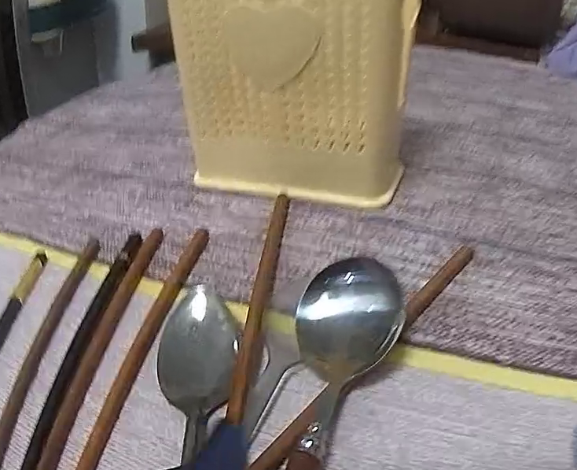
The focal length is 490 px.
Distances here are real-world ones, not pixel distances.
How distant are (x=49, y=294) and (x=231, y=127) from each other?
0.143 metres

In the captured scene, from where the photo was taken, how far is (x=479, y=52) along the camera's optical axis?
28.31 inches

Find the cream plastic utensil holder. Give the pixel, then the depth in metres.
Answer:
(292, 67), 0.249 metres

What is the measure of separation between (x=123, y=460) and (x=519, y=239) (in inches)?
8.87

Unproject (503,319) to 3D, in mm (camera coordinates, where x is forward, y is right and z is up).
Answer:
(198, 95, -37)

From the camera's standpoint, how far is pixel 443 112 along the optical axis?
40.7 centimetres

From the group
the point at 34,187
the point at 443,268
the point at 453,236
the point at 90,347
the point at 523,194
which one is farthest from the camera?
the point at 34,187

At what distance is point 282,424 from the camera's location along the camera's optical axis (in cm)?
16.7

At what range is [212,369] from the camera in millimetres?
179

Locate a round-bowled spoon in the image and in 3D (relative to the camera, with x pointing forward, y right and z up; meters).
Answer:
(349, 309), at (0.173, 0.022, -0.027)

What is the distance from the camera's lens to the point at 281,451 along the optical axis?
15.2 centimetres

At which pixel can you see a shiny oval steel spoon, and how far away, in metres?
(198, 346), 0.184 metres

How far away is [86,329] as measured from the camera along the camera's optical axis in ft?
0.697

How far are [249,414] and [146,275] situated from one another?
0.359 feet

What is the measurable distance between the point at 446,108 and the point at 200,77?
0.797 feet

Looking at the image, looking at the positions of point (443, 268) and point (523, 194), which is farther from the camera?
point (523, 194)

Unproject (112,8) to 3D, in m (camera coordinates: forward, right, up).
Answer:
(0.975, -0.428, 0.515)

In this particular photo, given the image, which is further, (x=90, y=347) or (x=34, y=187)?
(x=34, y=187)

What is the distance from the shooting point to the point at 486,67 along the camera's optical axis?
0.542 m

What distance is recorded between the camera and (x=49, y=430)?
0.555 feet
